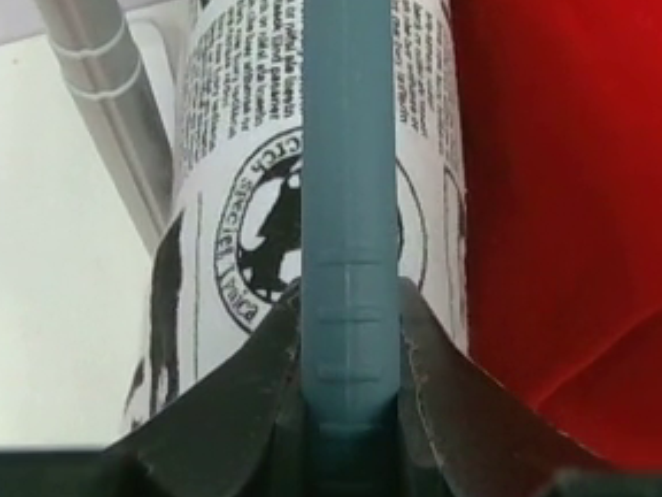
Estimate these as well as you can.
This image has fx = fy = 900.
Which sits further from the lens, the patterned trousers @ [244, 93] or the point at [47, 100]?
the point at [47, 100]
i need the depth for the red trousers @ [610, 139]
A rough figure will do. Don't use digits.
one hundred ninety-eight millimetres
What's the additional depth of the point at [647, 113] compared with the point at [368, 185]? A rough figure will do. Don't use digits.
ninety-four millimetres
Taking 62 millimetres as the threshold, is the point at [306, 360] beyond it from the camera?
yes
